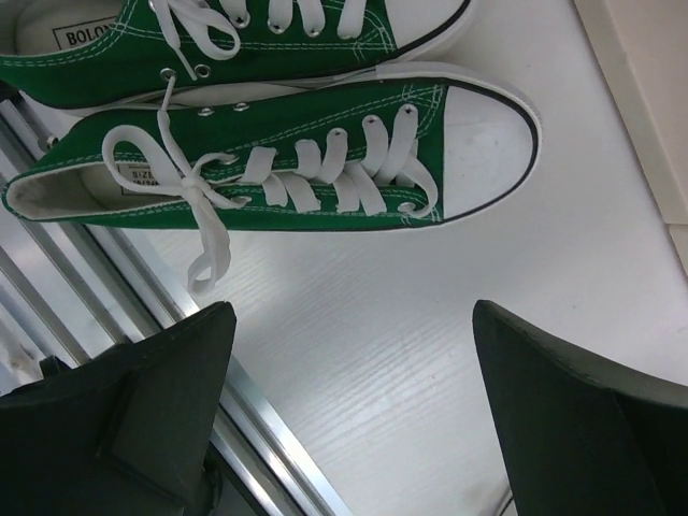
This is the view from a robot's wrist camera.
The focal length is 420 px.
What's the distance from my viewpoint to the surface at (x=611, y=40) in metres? roughly 0.242 metres
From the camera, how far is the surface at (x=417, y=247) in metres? roughly 0.277 metres
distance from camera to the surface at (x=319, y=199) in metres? roughly 0.205 metres
